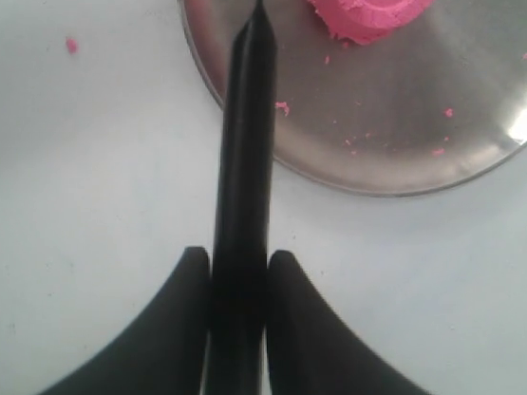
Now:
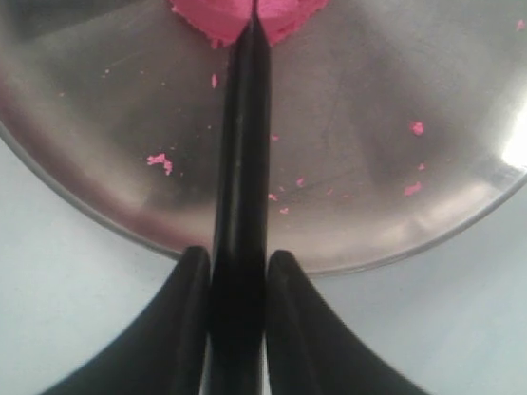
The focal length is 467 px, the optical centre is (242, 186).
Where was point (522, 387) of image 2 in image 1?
[491, 311]
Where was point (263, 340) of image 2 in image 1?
on the gripper
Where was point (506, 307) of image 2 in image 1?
[490, 255]
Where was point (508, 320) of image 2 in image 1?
[490, 264]
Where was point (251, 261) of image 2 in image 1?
on the gripper
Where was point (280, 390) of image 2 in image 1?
on the gripper
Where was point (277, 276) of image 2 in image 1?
on the gripper
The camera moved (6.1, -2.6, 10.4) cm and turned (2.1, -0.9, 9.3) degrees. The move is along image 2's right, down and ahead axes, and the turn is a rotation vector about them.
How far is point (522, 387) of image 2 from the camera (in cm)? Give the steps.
Match in image 1: (491, 311)
Lens distortion: small
With the camera's turn undone = (491, 311) rotated by (-2.1, 0.9, -9.3) degrees = (521, 287)
Shift in y = 287 - 387 = -100 px
Pixels from centre = 287 - 186 = 101 px
Depth = (focal length * move down - pixels from centre * move ahead) / shift = (467 * (-2.6) - 101 * 10.4) / (-100) = (-1214.2 - 1050.4) / (-100) = -2264.6 / (-100) = 22.6 cm
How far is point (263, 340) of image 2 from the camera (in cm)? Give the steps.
Match in image 1: it moves with the camera, so can't triangulate
Depth ≈ 8.0 cm
